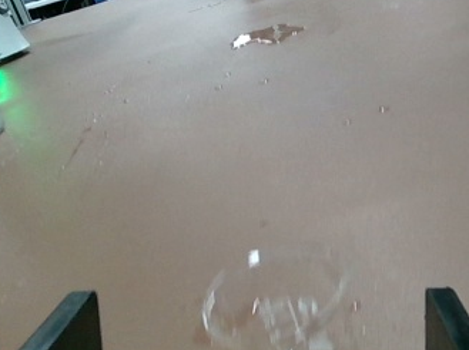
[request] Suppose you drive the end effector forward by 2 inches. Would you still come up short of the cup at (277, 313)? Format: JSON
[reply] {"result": true}
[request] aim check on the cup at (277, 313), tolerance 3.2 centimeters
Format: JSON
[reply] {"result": false}
